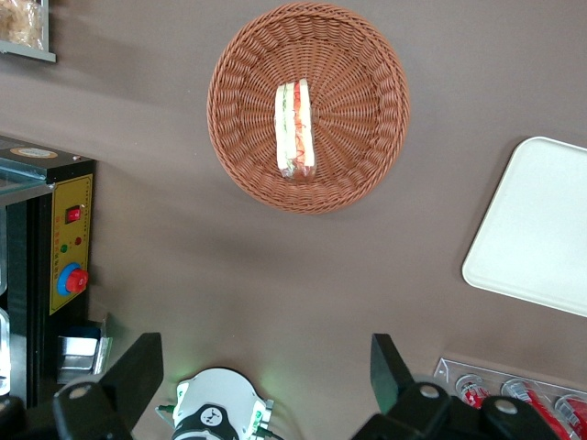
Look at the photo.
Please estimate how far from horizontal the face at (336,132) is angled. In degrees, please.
1

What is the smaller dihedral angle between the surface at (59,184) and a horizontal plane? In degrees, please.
87

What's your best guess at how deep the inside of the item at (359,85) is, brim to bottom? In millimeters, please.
43

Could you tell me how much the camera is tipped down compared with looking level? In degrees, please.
73

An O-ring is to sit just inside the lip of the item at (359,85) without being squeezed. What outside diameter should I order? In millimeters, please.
276

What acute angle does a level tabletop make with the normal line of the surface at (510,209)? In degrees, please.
89

